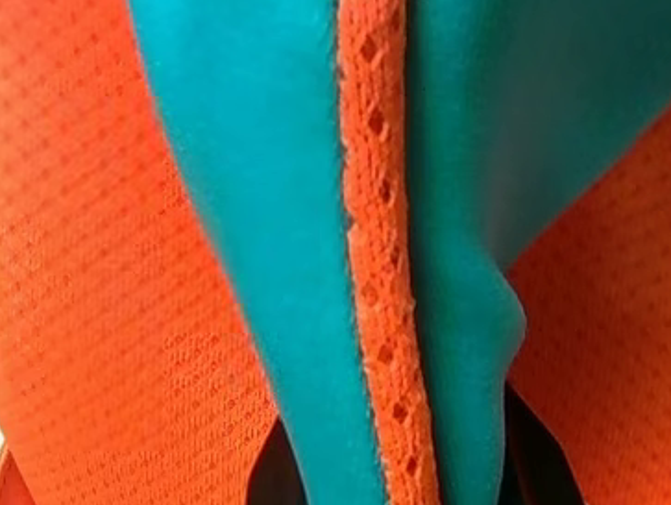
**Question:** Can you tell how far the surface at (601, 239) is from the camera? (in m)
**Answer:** Roughly 0.108 m.

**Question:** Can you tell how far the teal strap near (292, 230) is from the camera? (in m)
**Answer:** Roughly 0.063 m.

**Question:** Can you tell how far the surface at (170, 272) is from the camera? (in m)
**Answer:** Roughly 0.119 m.

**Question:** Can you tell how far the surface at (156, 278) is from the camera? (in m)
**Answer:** Roughly 0.120 m.

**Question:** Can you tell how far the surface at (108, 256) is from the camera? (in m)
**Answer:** Roughly 0.120 m.

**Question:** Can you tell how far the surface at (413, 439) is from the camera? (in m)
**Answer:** Roughly 0.069 m.

